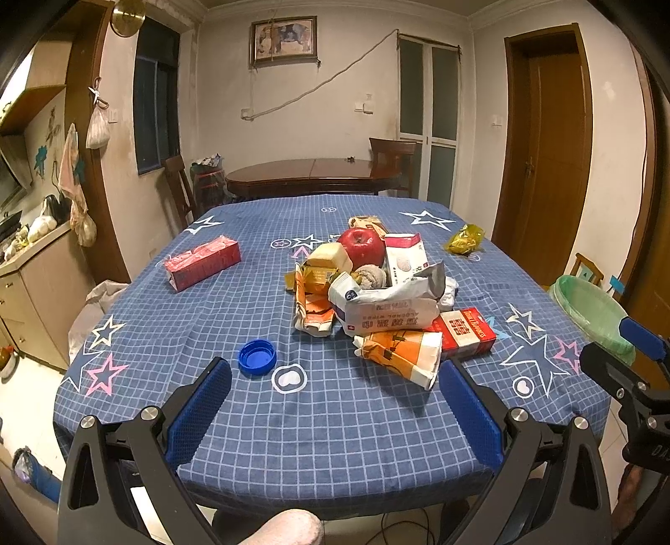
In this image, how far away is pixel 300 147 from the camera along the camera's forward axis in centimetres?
205.4

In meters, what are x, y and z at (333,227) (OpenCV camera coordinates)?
(-0.003, -0.132, 0.562)

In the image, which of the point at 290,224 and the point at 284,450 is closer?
the point at 284,450

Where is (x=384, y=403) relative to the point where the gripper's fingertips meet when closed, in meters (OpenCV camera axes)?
(0.046, 0.074, 0.086)

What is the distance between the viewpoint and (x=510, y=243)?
192.8cm

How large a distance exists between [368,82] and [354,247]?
2245mm

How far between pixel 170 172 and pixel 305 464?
189.1 centimetres

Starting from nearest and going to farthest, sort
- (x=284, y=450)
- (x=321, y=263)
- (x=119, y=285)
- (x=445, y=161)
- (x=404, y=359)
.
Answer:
(x=284, y=450), (x=404, y=359), (x=321, y=263), (x=119, y=285), (x=445, y=161)

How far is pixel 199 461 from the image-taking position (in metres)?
0.156

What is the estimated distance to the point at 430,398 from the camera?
0.217 meters

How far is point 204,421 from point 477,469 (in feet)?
0.691

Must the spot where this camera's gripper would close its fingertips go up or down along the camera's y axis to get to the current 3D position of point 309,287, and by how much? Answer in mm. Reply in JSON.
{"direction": "up", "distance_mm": 33}

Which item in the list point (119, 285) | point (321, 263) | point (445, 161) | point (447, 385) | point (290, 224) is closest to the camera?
point (447, 385)

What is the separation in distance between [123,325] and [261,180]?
102.0 centimetres

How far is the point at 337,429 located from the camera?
0.197 meters

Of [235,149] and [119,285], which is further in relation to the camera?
[235,149]

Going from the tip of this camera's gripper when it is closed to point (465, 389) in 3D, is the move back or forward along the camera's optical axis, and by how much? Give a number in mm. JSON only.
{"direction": "back", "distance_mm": 47}

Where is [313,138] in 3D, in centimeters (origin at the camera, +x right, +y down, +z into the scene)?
(-19.9, -132.1, 201.6)

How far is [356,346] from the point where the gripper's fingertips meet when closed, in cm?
15.4

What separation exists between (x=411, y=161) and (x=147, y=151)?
2.184 meters

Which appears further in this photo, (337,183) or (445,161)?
(445,161)

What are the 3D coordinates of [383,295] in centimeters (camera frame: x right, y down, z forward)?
(5.1, 1.0, 26.8)

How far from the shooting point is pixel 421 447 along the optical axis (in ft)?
0.577

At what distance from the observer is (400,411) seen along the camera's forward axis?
20.9 cm

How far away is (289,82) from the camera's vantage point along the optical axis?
67.46 inches

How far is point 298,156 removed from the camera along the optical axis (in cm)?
209.6

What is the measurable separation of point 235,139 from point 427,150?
6.014ft
